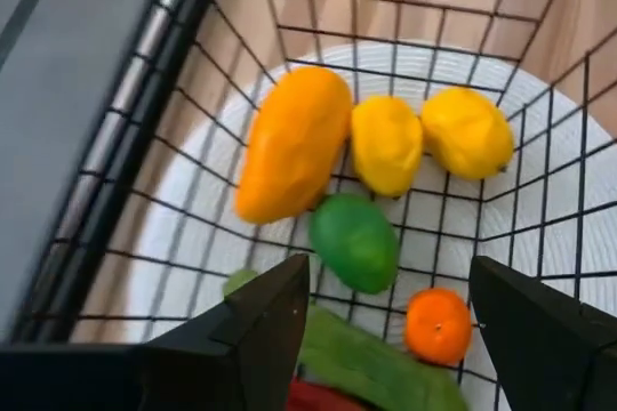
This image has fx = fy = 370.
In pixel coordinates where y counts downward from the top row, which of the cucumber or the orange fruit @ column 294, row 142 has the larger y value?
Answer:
the cucumber
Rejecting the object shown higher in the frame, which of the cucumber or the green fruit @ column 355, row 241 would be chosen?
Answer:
the cucumber
